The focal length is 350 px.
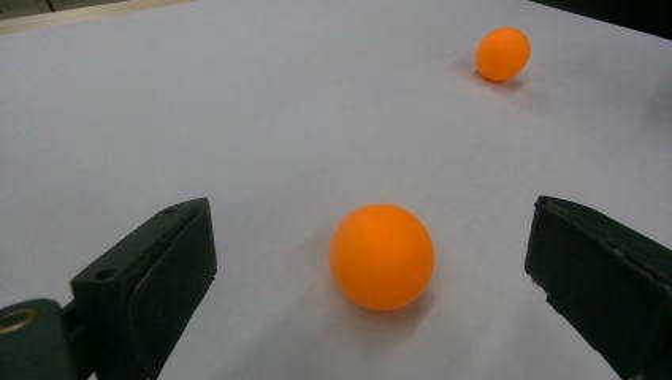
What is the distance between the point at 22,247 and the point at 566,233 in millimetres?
197

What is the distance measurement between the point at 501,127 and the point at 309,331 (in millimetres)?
193

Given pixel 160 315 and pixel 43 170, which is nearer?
pixel 160 315

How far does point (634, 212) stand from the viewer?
0.191 metres

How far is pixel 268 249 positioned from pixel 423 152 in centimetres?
11.4

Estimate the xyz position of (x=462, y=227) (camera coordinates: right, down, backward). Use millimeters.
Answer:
(64, 19, -174)

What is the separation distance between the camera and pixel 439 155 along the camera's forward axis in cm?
21.2

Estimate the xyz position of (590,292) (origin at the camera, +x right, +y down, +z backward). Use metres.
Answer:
(0.050, 0.020, -0.067)

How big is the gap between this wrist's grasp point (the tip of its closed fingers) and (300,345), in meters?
0.057

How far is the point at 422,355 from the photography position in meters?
0.129

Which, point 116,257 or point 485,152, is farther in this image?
point 485,152

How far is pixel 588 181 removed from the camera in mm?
207

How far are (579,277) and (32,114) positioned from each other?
0.280m

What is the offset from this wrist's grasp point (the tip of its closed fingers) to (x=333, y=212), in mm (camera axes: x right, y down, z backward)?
(-11, 4, -60)

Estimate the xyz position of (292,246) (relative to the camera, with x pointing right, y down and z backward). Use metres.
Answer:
(-0.020, 0.026, -0.158)

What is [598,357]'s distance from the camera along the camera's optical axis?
0.436 ft

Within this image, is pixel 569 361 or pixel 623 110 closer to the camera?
pixel 569 361

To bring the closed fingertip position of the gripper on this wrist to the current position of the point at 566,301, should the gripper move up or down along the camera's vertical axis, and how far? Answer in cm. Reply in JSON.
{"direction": "down", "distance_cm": 1.7}

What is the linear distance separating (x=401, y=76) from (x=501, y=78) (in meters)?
0.079

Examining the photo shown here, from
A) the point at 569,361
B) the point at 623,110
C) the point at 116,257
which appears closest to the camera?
the point at 116,257

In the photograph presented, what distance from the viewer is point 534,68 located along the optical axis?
310 mm

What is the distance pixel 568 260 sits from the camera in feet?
0.236

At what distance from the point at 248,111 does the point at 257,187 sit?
71 mm

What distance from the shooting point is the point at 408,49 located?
0.315m

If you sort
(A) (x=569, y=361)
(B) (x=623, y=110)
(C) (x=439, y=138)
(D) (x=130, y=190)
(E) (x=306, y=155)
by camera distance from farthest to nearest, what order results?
(B) (x=623, y=110)
(C) (x=439, y=138)
(E) (x=306, y=155)
(D) (x=130, y=190)
(A) (x=569, y=361)

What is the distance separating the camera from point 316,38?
1.040ft

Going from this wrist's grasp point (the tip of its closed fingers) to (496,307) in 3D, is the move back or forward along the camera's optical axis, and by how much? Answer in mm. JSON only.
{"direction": "forward", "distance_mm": 31}
